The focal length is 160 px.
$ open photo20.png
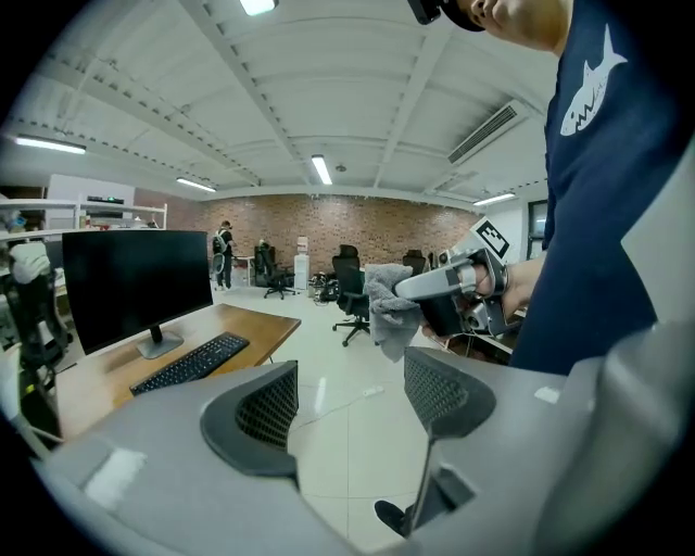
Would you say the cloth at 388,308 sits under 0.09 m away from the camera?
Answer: no
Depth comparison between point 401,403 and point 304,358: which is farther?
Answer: point 304,358
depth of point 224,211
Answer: approximately 4.01 m
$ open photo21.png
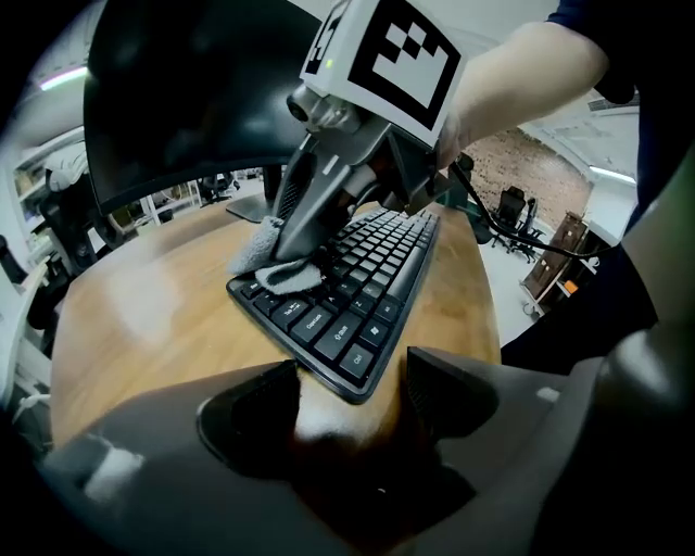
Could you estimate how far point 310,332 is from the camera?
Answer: approximately 0.10 m
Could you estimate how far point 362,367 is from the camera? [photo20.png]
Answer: approximately 1.45 m
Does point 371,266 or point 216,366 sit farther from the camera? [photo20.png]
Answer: point 216,366
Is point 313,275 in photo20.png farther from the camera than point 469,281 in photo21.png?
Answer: yes
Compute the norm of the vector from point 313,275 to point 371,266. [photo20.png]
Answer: approximately 4.14 m
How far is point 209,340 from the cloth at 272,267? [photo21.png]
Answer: approximately 0.08 m
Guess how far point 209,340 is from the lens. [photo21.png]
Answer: approximately 0.10 m
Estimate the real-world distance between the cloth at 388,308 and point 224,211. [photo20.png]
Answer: approximately 5.66 m
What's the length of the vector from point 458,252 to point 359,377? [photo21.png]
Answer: approximately 0.29 m
